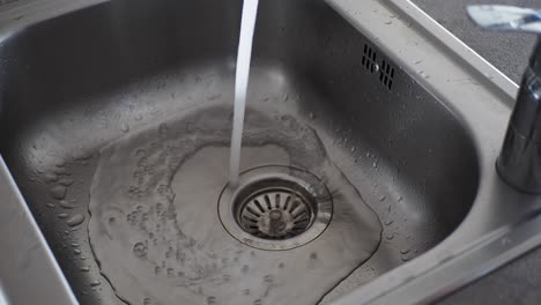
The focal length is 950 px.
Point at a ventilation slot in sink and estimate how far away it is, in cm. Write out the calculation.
Position in the image: (377, 67)
Endpoints: (364, 45), (392, 87)
Size in the image = √((392 − 364)² + (87 − 45)²) = 50 px
Actual size ≈ 4.7 cm
Distance = focal length × actual size ÷ size in the image = 950 × 4.7 ÷ 50 = 89.3 cm
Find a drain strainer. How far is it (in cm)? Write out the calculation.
Position in the image: (275, 208)
Endpoints: (219, 210), (332, 205)
Size in the image = √((332 − 219)² + (210 − 205)²) = 113 px
Actual size ≈ 11.2 cm
Distance = focal length × actual size ÷ size in the image = 950 × 11.2 ÷ 113 = 94.2 cm
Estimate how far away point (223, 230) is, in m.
0.901
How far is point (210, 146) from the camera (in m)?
0.975
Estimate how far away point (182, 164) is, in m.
0.954
